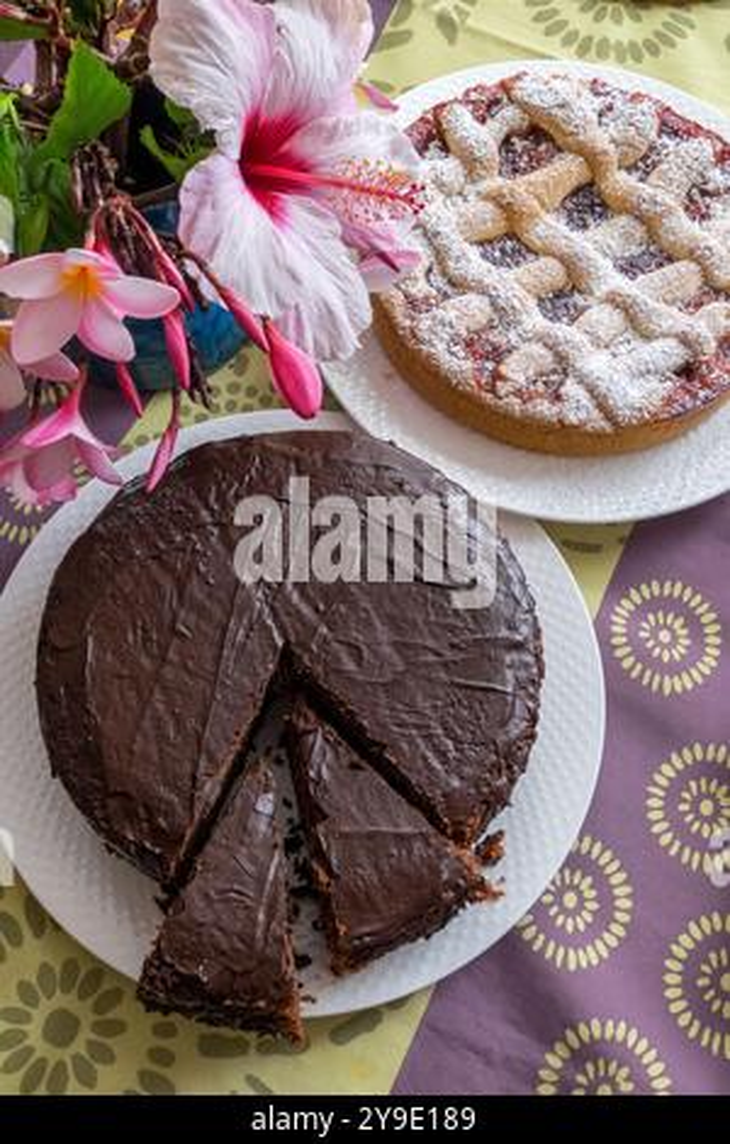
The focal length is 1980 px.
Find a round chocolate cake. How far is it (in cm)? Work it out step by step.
Pixel: (237, 641)
Edge pixels: (42, 651), (538, 665)
Span in pixels = sqrt((538 - 42)**2 + (665 - 651)**2) = 496 px
Actual span ~ 23.9 cm
Distance from the camera = focal length * actual span / span in pixels = 1980 * 23.9 / 496 = 95.4 cm
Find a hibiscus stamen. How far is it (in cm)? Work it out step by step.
Pixel: (344, 181)
Edge pixels: (242, 169), (422, 191)
Span in pixels = sqrt((422 - 242)**2 + (191 - 169)**2) = 181 px
Actual span ~ 7.7 cm
Distance from the camera = focal length * actual span / span in pixels = 1980 * 7.7 / 181 = 84.2 cm
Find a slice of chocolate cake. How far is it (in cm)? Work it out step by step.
Pixel: (232, 926)
Edge pixels: (217, 1023), (256, 763)
Span in pixels = sqrt((256 - 217)**2 + (1023 - 763)**2) = 263 px
Actual span ~ 11.9 cm
Distance from the camera = focal length * actual span / span in pixels = 1980 * 11.9 / 263 = 89.6 cm
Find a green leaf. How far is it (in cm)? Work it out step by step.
Pixel: (83, 105)
Edge pixels: (59, 156), (105, 64)
Span in pixels = sqrt((105 - 59)**2 + (156 - 64)**2) = 103 px
Actual span ~ 4.3 cm
Distance from the camera = focal length * actual span / span in pixels = 1980 * 4.3 / 103 = 82.7 cm
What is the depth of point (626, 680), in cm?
103.0
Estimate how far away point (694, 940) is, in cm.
96.7
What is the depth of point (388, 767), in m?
0.951
